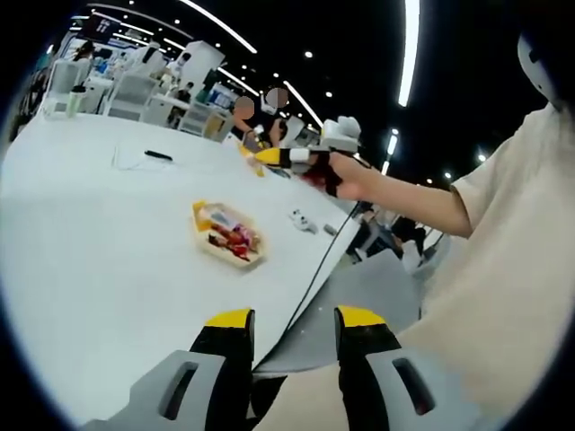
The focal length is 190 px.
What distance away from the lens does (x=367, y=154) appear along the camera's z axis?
5.00 m

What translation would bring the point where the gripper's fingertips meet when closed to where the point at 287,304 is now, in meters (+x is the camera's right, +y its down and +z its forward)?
(-0.004, 0.133, 0.260)

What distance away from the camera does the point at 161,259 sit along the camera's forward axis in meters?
0.28

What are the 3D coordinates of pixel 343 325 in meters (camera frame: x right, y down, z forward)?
(0.026, 0.053, 0.083)

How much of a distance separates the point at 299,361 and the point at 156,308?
0.737 ft

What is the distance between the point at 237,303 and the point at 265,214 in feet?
1.45

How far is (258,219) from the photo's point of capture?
644mm

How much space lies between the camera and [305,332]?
0.34 meters

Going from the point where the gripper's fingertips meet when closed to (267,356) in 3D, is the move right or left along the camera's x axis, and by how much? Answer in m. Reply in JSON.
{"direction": "left", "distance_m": 0.037}

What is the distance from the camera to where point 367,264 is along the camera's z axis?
53.8cm

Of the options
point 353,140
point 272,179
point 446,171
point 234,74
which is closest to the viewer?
point 353,140

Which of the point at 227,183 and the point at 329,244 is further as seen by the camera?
the point at 329,244

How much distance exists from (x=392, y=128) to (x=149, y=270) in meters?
4.53

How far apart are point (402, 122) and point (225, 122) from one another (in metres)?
4.11

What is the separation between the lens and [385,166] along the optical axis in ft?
15.93

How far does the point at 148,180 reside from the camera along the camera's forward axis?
16.35 inches

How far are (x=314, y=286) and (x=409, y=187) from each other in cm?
35.3

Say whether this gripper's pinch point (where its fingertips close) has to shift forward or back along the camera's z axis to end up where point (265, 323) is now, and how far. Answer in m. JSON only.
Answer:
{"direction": "forward", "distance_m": 0.184}

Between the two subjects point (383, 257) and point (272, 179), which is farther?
point (272, 179)

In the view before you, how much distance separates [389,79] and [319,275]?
10.902ft

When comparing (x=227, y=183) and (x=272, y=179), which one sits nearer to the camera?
(x=227, y=183)

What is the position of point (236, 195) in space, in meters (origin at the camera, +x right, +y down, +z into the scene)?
(-0.206, -0.093, 0.701)

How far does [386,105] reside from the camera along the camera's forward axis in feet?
9.55

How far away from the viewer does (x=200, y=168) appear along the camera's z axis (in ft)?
2.30

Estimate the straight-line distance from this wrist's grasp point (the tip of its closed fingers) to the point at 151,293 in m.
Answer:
0.23

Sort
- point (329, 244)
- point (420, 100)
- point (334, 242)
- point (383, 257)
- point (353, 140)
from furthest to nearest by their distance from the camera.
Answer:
1. point (420, 100)
2. point (334, 242)
3. point (329, 244)
4. point (383, 257)
5. point (353, 140)

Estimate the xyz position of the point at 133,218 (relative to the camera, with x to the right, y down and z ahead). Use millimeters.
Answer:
(-322, -3, 291)
